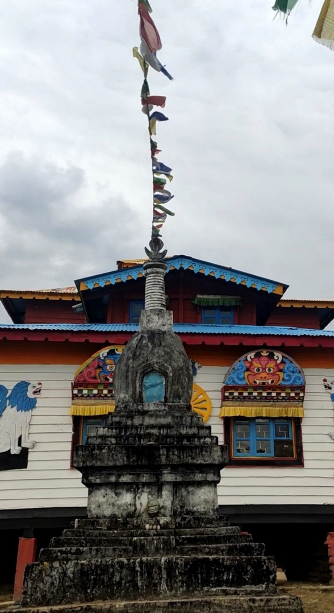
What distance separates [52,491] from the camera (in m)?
11.9

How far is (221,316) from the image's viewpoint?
52.5 ft

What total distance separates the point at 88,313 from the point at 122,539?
10.7 m

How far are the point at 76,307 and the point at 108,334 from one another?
184 inches

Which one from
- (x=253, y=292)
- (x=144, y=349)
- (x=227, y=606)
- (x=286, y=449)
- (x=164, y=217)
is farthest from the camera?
(x=253, y=292)

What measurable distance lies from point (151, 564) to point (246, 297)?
428 inches

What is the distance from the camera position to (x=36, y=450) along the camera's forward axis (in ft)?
39.8

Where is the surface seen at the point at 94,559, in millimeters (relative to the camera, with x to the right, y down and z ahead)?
(-857, 2996, 6130)

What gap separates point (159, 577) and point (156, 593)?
6.7 inches

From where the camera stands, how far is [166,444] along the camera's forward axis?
7411 mm

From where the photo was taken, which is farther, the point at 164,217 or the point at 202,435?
the point at 164,217

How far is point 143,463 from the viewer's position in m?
7.24

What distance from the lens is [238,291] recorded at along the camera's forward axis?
1605 centimetres

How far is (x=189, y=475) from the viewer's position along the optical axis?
725cm

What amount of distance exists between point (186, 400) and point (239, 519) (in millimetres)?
5048

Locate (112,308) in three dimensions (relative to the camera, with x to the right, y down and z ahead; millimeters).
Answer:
(-1620, 67, 15723)

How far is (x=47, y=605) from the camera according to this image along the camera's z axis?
5790 mm

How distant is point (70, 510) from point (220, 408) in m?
4.18

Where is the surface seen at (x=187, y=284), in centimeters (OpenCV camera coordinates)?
(63, -67, 1633)

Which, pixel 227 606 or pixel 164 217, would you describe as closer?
pixel 227 606

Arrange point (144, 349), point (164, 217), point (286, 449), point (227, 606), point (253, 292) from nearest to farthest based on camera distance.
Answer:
1. point (227, 606)
2. point (144, 349)
3. point (164, 217)
4. point (286, 449)
5. point (253, 292)

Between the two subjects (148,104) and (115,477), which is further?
(148,104)

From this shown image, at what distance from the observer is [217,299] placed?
1593 centimetres
